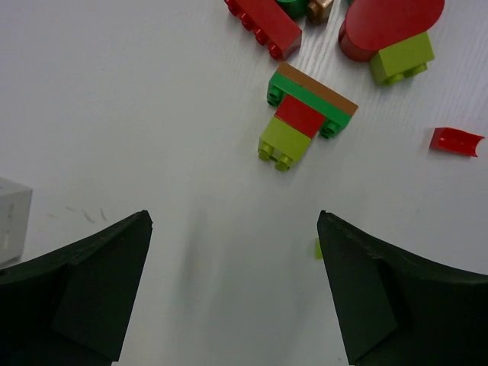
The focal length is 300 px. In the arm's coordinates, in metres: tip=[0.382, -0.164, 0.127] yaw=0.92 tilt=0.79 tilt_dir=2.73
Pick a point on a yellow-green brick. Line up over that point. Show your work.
Yellow-green brick: at (284, 144)
Going straight down, the gripper lands at: (268, 190)
Error right in the image ≈ 0.018 m
Error up in the image ≈ 0.039 m
Image right, in the arm's axes = (cos(yaw), sin(yaw)) = (cos(0.92), sin(0.92)) = (0.606, 0.796)
Image up, in the arm's axes = (-sin(yaw), cos(yaw)) = (-0.796, 0.606)
Move = error right * image right + error up * image up = 0.018 * (0.606, 0.796) + 0.039 * (-0.796, 0.606) = (-0.020, 0.038) m
Goal = tip + move = (0.382, -0.164) + (-0.020, 0.038) = (0.362, -0.126) m
Length of the move = sqrt((-0.020)^2 + 0.038^2) = 0.043 m
Already lined up (within 0.02 m)? 0.043 >= 0.02, so no
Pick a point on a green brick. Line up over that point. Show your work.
Green brick: at (404, 59)
Going straight down, the gripper lands at: (268, 190)
Error right in the image ≈ 0.097 m
Error up in the image ≈ 0.096 m
Image right, in the arm's axes = (cos(yaw), sin(yaw)) = (cos(0.92), sin(0.92)) = (0.606, 0.796)
Image up, in the arm's axes = (-sin(yaw), cos(yaw)) = (-0.796, 0.606)
Move = error right * image right + error up * image up = 0.097 * (0.606, 0.796) + 0.096 * (-0.796, 0.606) = (-0.018, 0.135) m
Goal = tip + move = (0.382, -0.164) + (-0.018, 0.135) = (0.364, -0.029) m
Length of the move = sqrt((-0.018)^2 + 0.135^2) = 0.136 m
Already lined up (within 0.02 m)? 0.136 >= 0.02, so no
